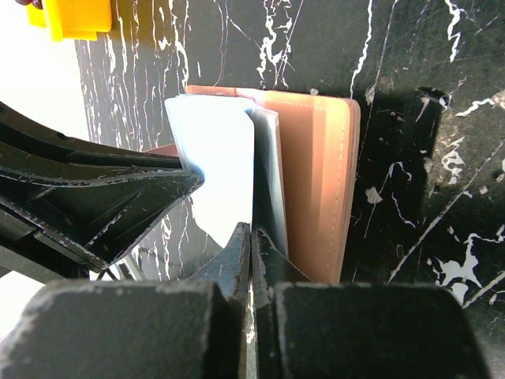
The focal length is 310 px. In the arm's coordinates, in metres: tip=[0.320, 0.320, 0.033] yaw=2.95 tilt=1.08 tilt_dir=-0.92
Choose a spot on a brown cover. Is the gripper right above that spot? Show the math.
Brown cover: pixel (312, 181)
Going straight down, the gripper lands at: (285, 224)
Error right in the picture ≈ 0.030 m
Error up in the picture ≈ 0.029 m
Picture right, in the arm's axes = (cos(yaw), sin(yaw)) = (cos(2.95), sin(2.95)) = (-0.982, 0.190)
Picture up, in the arm's axes = (-sin(yaw), cos(yaw)) = (-0.190, -0.982)
Move = error right * picture right + error up * picture up = 0.030 * (-0.982, 0.190) + 0.029 * (-0.190, -0.982) = (-0.035, -0.023) m
Goal = tip + move = (0.320, 0.320) + (-0.035, -0.023) = (0.285, 0.297) m
Distance to move = sqrt((-0.035)^2 + (-0.023)^2) = 0.042 m
Lined up (within 0.02 m)? 0.042 >= 0.02, so no
